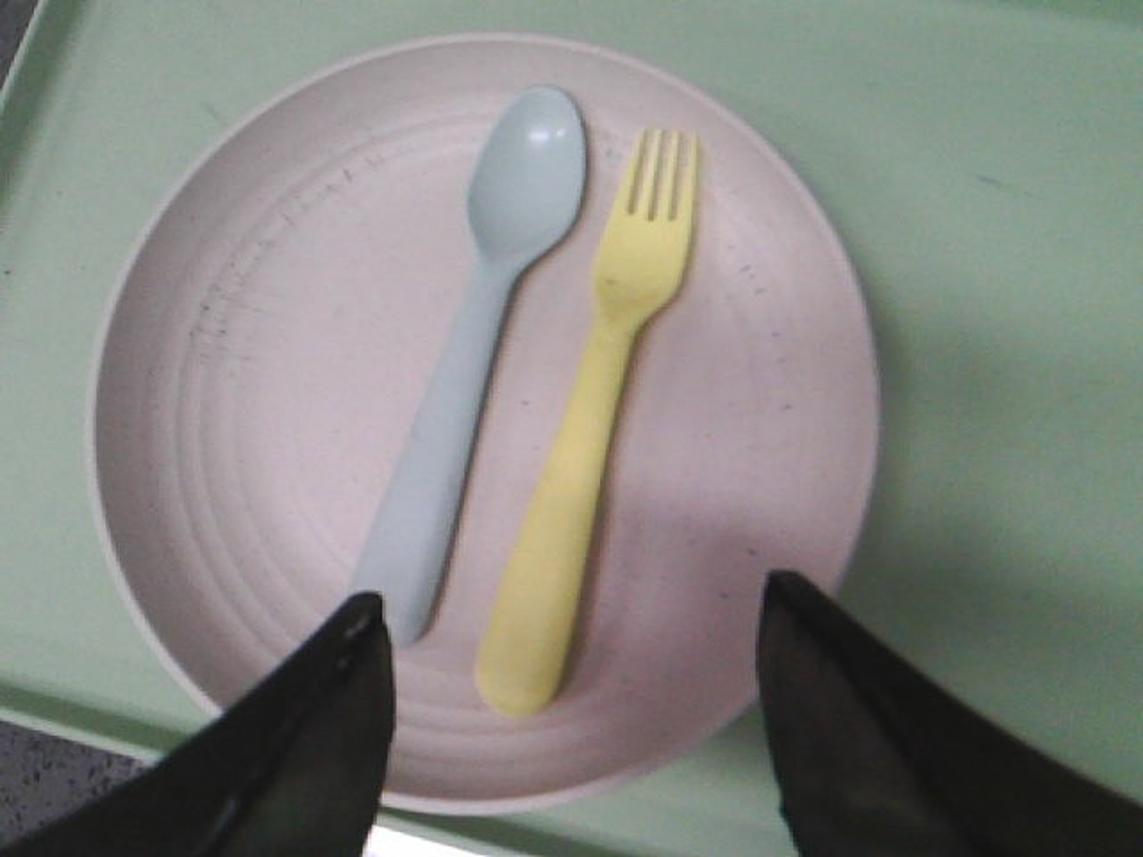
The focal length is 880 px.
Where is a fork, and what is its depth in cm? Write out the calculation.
Location: (645, 249)
Edge pixels: (506, 712), (679, 132)
Size in pixels = sqrt((679 - 506)^2 + (712 - 132)^2) = 605 px
Physical size: about 16.3 cm
Distance = focal length * physical size / size in pixels = 880 * 16.3 / 605 = 23.7 cm
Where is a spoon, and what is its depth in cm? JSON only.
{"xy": [525, 191], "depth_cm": 25.0}
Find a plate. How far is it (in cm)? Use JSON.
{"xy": [279, 311], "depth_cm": 25.4}
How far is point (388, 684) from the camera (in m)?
0.11
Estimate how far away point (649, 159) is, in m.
0.25
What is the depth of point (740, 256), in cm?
25.0
